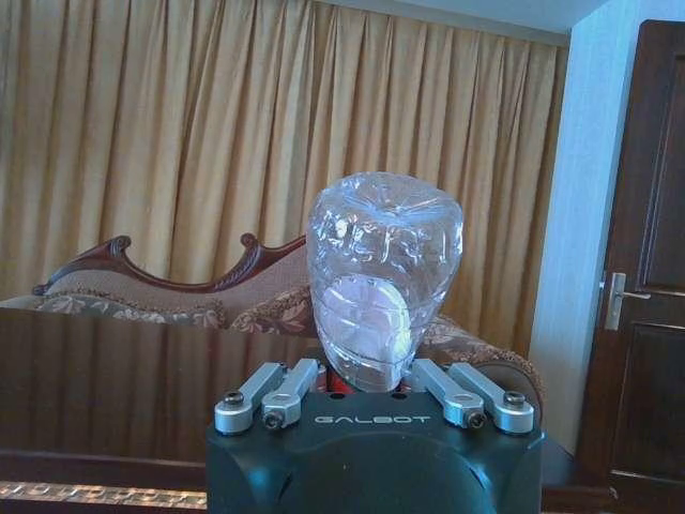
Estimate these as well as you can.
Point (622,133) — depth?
1736 millimetres.
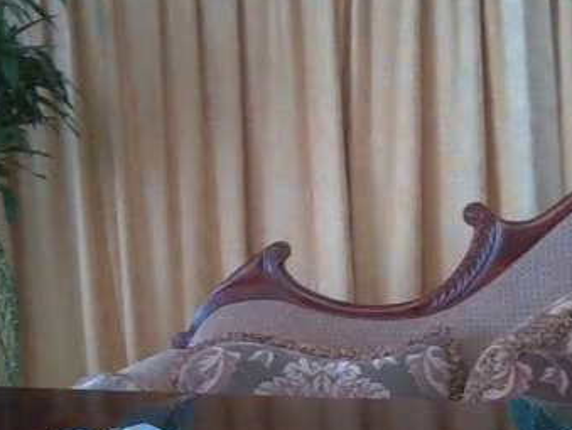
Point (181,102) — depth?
2558 millimetres.
